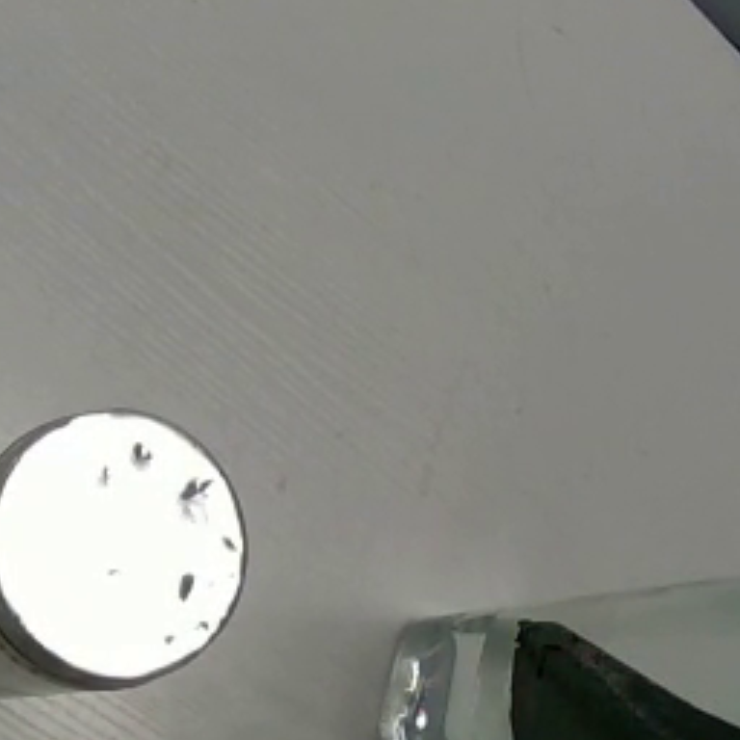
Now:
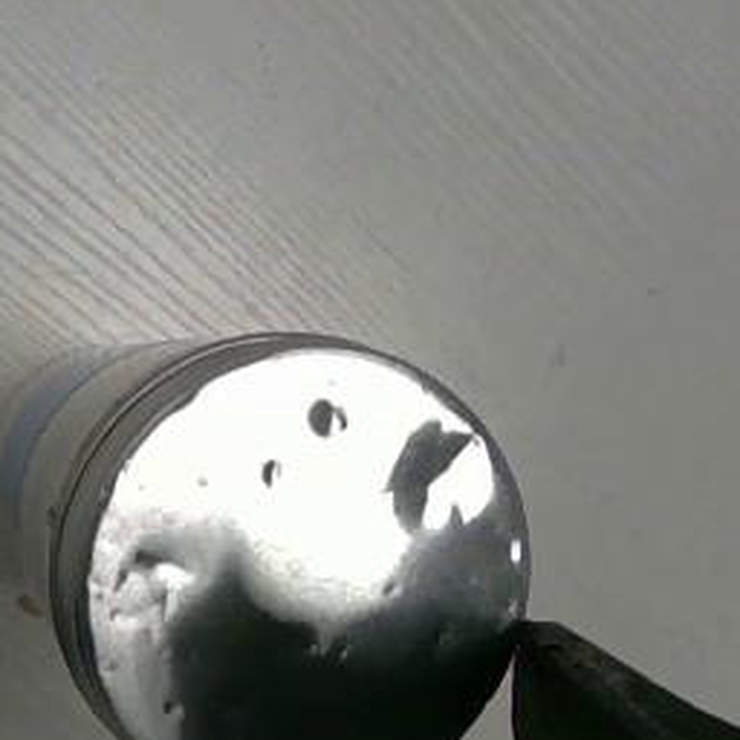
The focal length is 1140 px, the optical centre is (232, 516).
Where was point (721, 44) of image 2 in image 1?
[354, 270]
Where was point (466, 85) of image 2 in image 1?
[187, 306]
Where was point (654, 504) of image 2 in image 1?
[370, 584]
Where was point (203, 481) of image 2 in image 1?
[51, 463]
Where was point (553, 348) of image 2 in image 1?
[276, 478]
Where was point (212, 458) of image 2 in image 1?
[55, 450]
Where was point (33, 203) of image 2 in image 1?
out of view
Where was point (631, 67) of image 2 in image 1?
[297, 288]
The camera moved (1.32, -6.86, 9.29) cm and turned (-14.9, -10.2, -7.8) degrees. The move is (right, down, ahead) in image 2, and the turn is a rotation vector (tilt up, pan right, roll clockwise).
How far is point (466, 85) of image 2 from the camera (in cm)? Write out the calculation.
Same point in image 1: (187, 306)
Lens distortion: small
Without the rotation = (187, 306) rotated by (14.9, 10.2, 7.8) degrees = (450, -18)
Shift in y = -18 − 85 = -103 px
Pixels from centre = -18 − 516 = -534 px
Depth = (focal length × move down − pixels from centre × move ahead) / shift = (1140 × (-6.86) − (-534) × 9.29) / (-103) = (-7820.4 − (-4960.86)) / (-103) = -2859.54 / (-103) = 27.8 cm
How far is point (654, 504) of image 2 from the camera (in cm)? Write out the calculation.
Same point in image 1: (370, 584)
Lens distortion: small
Without the rotation = (370, 584) rotated by (14.9, 10.2, 7.8) degrees = (597, 315)
Shift in y = 315 − 504 = -189 px
Pixels from centre = 315 − 516 = -201 px
Depth = (focal length × move down − pixels from centre × move ahead) / shift = (1140 × (-6.86) − (-201) × 9.29) / (-189) = (-7820.4 − (-1867.29)) / (-189) = -5953.11 / (-189) = 31.5 cm
